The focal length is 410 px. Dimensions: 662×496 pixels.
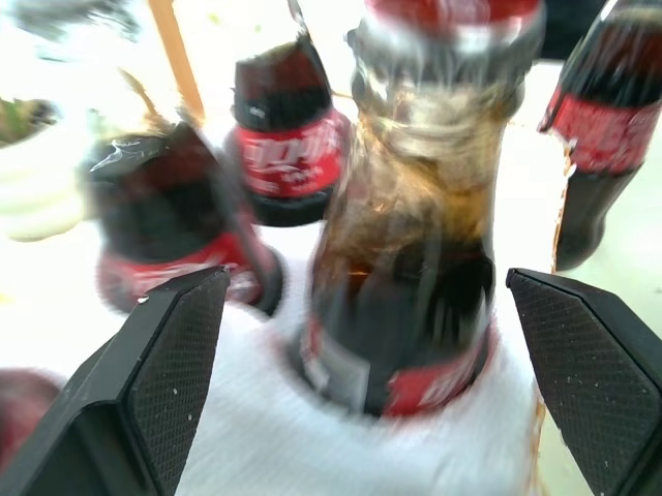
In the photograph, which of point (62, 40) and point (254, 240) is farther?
point (254, 240)

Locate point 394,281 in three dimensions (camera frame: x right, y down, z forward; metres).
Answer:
(0.015, 0.007, 0.095)

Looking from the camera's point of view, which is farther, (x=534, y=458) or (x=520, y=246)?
(x=520, y=246)

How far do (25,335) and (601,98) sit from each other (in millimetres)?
260

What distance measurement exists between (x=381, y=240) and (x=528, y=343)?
43mm

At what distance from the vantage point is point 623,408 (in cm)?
6.4

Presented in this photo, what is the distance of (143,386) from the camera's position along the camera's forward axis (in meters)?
0.061

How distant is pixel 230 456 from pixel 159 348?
56 millimetres

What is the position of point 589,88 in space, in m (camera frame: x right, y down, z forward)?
(0.125, -0.079, 0.195)

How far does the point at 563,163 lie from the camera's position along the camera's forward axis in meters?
0.175

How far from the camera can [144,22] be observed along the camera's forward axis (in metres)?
0.106

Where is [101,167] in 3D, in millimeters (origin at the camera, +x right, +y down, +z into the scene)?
(-66, -24, 116)

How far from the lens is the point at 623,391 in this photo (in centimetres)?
6.4

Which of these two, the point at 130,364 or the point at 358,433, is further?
the point at 358,433

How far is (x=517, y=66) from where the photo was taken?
7.0 cm

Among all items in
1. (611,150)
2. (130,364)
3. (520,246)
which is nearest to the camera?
(130,364)

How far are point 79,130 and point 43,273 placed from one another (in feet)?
0.235

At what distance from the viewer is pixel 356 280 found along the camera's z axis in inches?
3.87

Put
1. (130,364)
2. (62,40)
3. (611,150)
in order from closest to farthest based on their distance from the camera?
(130,364) → (62,40) → (611,150)

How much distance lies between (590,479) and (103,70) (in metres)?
0.139

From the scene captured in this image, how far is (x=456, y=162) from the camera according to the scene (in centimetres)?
8.2

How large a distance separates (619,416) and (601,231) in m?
0.224

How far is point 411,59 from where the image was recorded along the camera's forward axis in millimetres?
69
